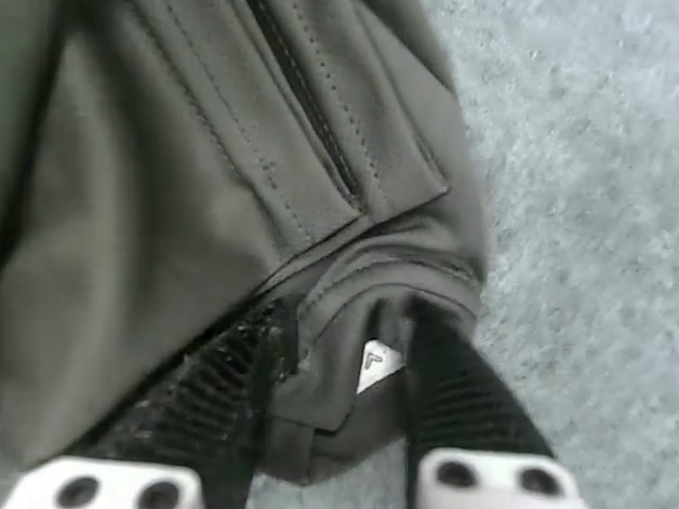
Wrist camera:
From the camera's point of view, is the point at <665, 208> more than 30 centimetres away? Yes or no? no
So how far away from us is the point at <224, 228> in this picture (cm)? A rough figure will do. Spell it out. twelve centimetres
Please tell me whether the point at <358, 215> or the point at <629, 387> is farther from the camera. the point at <629, 387>
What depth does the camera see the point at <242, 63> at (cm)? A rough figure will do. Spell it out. twelve centimetres
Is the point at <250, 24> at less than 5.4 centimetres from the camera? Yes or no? no
